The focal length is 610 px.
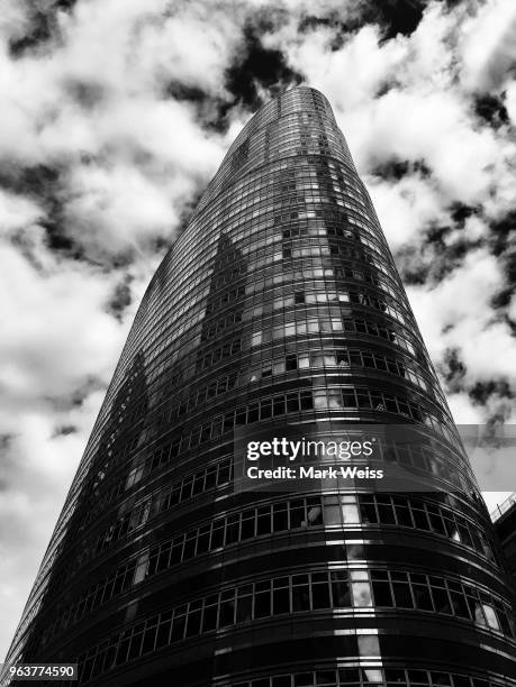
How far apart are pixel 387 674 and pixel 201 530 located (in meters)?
15.3

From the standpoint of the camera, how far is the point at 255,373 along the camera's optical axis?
50031mm

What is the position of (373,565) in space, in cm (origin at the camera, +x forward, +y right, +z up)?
(3297, 625, -1199)

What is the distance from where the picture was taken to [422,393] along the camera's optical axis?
4756cm

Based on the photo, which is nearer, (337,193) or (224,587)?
(224,587)

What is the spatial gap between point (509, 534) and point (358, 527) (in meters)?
29.7

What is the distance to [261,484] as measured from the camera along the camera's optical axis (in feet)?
130

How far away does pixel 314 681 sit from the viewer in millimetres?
28422

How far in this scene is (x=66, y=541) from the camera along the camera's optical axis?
57.7 meters

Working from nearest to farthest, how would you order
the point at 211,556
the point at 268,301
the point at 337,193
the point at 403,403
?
the point at 211,556
the point at 403,403
the point at 268,301
the point at 337,193

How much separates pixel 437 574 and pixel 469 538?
5.06m

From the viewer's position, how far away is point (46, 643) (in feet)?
153

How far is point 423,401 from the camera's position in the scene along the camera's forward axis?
4678 cm

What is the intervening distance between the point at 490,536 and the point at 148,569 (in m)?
22.6

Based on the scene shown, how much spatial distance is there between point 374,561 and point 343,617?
3798 mm

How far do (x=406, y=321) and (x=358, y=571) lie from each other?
29.4 m

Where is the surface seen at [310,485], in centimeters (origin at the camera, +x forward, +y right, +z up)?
(3797, 329, -884)

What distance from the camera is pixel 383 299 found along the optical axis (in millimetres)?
57031

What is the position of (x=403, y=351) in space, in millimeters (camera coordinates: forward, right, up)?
(51000, 12112, -704)

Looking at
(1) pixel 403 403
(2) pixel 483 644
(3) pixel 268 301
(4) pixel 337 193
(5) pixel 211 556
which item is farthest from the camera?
(4) pixel 337 193

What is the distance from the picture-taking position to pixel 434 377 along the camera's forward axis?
177 ft

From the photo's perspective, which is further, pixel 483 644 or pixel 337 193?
pixel 337 193

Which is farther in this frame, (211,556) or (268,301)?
(268,301)
